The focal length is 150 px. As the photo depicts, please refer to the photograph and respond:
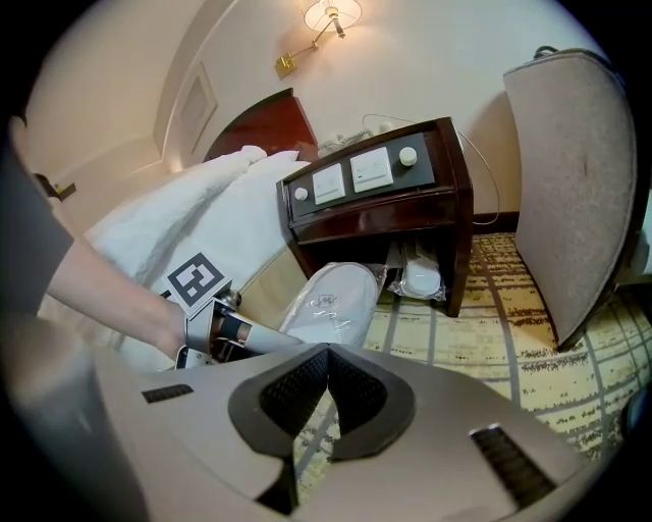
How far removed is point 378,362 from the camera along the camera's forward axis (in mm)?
71

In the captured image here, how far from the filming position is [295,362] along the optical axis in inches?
2.83

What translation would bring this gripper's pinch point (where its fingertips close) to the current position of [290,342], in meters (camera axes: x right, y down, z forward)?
(-0.037, 0.043, 0.071)

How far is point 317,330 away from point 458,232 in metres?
0.332

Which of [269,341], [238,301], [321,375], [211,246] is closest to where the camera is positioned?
[321,375]

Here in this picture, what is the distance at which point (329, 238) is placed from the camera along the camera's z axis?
432 mm

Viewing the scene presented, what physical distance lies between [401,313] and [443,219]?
0.333m

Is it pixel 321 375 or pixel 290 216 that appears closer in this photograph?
pixel 321 375

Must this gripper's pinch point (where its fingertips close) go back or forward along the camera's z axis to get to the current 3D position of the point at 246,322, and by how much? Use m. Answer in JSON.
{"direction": "forward", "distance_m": 0.052}

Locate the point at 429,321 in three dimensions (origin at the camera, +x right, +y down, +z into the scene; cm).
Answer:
(31.8, 17.5, 40.8)

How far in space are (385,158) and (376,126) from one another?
134mm

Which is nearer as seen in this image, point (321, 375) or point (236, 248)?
point (321, 375)

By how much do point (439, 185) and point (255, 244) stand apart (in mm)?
488

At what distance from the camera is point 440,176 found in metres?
0.233

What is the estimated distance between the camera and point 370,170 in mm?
297

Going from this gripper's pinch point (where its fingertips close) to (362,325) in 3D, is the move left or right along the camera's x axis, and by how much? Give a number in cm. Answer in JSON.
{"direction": "right", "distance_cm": 6.7}

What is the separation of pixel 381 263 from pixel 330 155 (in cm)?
39.2

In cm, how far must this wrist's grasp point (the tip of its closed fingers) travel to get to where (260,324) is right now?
9.3

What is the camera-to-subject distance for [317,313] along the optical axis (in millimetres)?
228

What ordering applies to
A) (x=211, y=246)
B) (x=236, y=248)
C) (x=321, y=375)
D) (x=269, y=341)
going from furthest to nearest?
1. (x=236, y=248)
2. (x=211, y=246)
3. (x=269, y=341)
4. (x=321, y=375)

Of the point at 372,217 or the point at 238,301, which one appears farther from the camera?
the point at 372,217

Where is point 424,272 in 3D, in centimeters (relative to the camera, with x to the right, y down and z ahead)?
(26.0, 2.1, 36.9)

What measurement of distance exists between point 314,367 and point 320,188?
0.395 m

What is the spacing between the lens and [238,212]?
1.292ft

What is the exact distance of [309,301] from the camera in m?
0.242

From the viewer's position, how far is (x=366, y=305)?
0.263 m

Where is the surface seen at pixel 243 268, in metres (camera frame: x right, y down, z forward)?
(-0.235, 0.011, 0.409)
